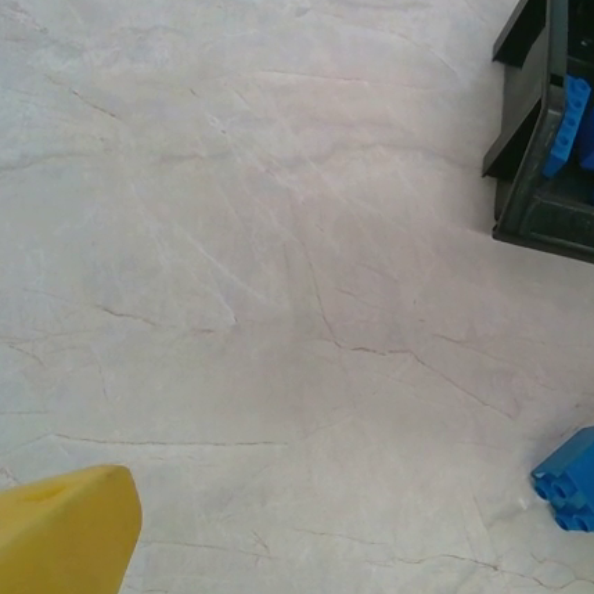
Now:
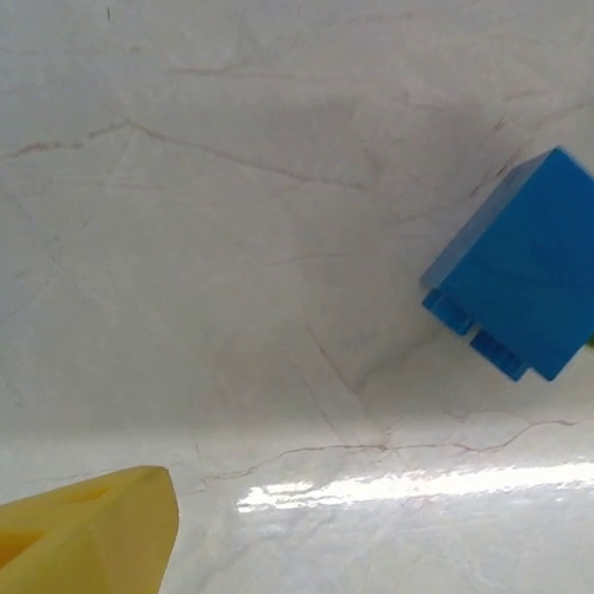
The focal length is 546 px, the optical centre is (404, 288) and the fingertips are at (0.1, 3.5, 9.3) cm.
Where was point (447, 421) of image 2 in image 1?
[532, 562]
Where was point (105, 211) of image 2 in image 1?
[386, 389]
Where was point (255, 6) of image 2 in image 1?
[478, 318]
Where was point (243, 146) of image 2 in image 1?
[459, 378]
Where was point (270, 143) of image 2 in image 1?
[472, 381]
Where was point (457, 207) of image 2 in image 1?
[553, 440]
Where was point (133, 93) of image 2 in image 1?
[415, 339]
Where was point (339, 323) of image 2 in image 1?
[486, 485]
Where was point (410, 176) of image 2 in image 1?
[533, 417]
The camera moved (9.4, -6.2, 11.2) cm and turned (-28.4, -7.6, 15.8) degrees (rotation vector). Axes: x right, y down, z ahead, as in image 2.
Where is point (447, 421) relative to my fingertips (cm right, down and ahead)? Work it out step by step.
Same point in image 1: (532, 562)
Lens distortion: small
Without the rotation = (532, 562) rotated by (28.4, 7.6, -15.8) degrees = (627, 228)
Shift in y = 228 - 421 = -193 px
Pixels from centre = 228 - 288 = -60 px
Depth = (focal length * move down - pixels from centre * move ahead) / shift = (546 * (-6.2) - (-60) * 11.2) / (-193) = (-3385.2 - (-672)) / (-193) = -2713.2 / (-193) = 14.1 cm
Right of the camera = (x - centre x) * depth / focal length = (447 - 404) * 14.1 / 546 = 1.1 cm
Down from the camera = (y - centre y) * depth / focal length = (421 - 288) * 14.1 / 546 = 3.4 cm
Offset = (right, down, depth) - fingertips = (1.1, 3.4, 14.1) - (0.1, 3.5, 9.3) = (1.0, -0.1, 4.8) cm
Between the fingers? no
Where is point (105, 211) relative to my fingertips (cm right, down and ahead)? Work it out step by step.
Same point in image 1: (386, 389)
Lens distortion: small
Without the rotation = (386, 389) rotated by (28.4, 7.6, -15.8) degrees = (450, 105)
Shift in x = 450 - 105 = 345 px
Pixels from centre = 450 - 404 = 46 px
Depth = (focal length * move right - pixels from centre * move ahead) / shift = (546 * 9.4 - 46 * 11.2) / 345 = (5132.4 - 515.2) / 345 = 4617.2 / 345 = 13.4 cm
Right of the camera = (x - centre x) * depth / focal length = (105 - 404) * 13.4 / 546 = -7.3 cm
Down from the camera = (y - centre y) * depth / focal length = (211 - 288) * 13.4 / 546 = -1.9 cm
Offset = (right, down, depth) - fingertips = (-7.3, -1.9, 13.4) - (0.1, 3.5, 9.3) = (-7.4, -5.4, 4.1) cm
Between the fingers? no
